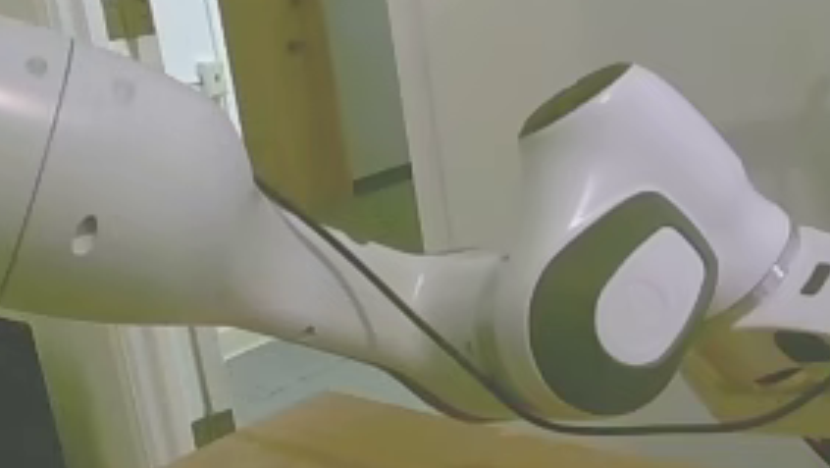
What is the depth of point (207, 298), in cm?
48.0
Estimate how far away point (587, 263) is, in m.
0.525
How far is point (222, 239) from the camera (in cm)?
46.3
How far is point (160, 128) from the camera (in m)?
0.436
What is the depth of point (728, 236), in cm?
58.0
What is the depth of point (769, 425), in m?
0.696
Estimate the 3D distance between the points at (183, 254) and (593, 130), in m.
0.207
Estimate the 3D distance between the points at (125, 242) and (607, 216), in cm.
22.0
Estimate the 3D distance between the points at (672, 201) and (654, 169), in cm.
1.9
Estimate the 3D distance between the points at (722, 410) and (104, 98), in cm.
43.7
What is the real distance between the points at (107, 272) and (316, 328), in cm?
16.4
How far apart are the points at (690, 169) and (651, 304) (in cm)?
7.7
